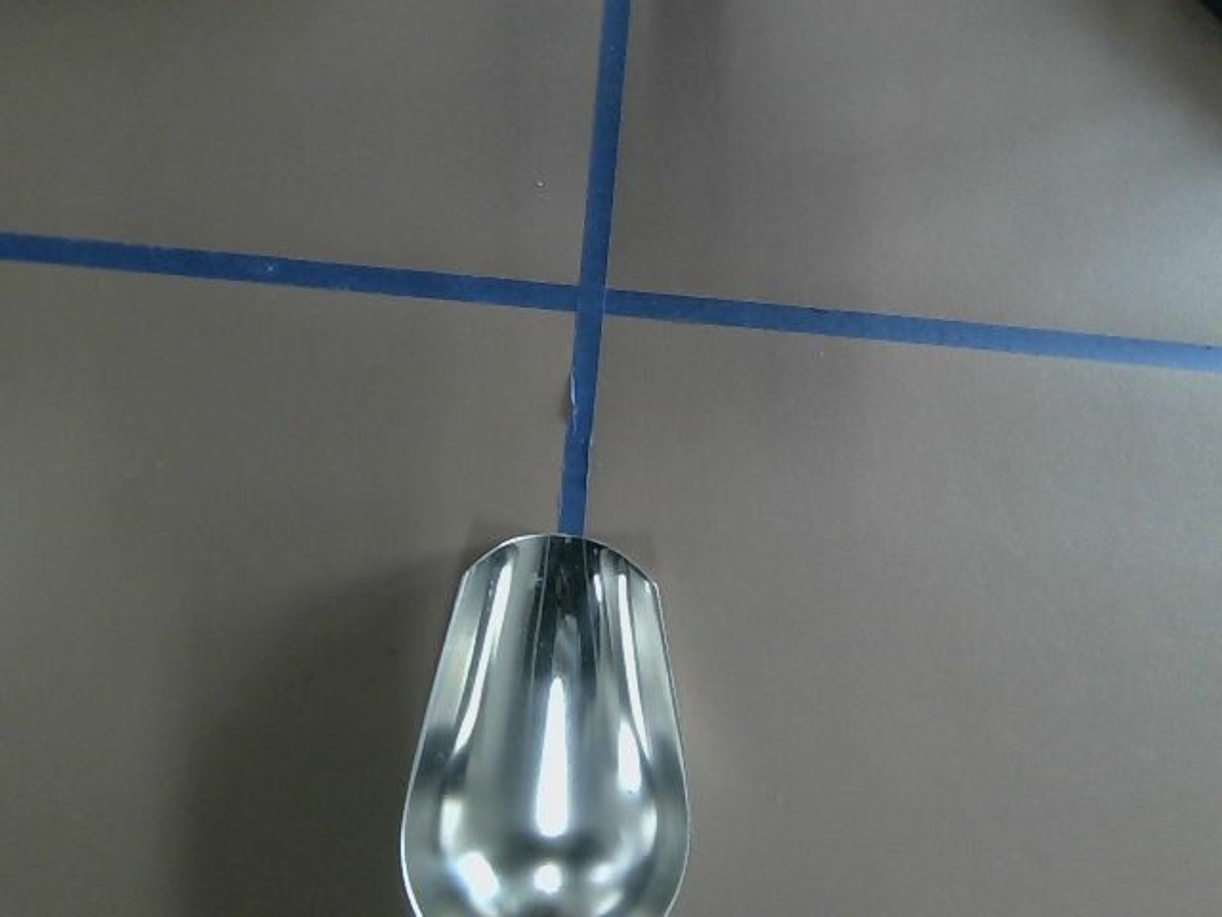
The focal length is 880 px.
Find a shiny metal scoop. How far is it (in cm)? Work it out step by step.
Location: (545, 746)
Edges: (422, 725), (678, 725)
Apparent span = 678 - 422 = 256 px
True span ≈ 9.0 cm
Depth = focal length × true span / apparent span = 880 × 9.0 / 256 = 30.9 cm
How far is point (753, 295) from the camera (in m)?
0.334
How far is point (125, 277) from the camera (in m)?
0.320
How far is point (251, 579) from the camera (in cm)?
32.5
